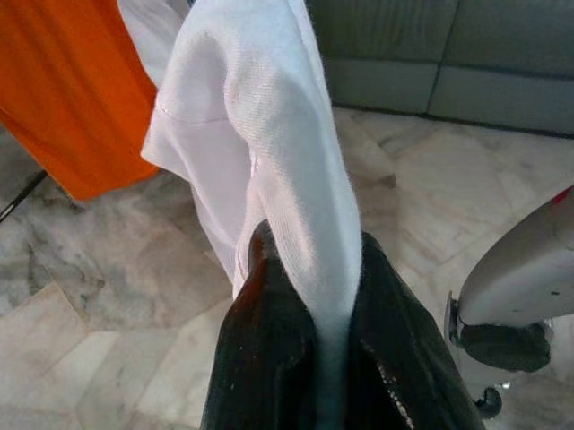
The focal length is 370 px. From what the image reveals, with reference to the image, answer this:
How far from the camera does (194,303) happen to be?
82.1cm

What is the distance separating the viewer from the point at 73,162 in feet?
2.78

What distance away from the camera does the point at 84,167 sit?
0.87 meters

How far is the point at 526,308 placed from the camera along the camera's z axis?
1.059 feet

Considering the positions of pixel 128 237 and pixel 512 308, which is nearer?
pixel 512 308

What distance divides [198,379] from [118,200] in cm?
56.1

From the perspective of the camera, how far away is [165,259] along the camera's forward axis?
2.924 ft

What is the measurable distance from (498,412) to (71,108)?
1034 millimetres

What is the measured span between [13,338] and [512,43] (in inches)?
52.56

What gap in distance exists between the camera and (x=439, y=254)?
2.773 ft

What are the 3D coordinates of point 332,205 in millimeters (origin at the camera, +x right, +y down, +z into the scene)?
(7, -2, 61)

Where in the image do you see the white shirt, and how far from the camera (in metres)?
(270, 133), 0.060 metres

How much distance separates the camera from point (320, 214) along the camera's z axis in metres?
0.06

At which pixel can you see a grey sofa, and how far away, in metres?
(448,53), 0.887 metres

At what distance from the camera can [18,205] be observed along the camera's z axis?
1042 millimetres

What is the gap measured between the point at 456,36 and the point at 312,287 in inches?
38.79

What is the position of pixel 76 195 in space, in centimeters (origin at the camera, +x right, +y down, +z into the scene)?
(-53.2, -4.8, 90.1)

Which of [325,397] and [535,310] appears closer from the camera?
[325,397]

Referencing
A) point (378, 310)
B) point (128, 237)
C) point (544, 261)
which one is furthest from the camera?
point (128, 237)
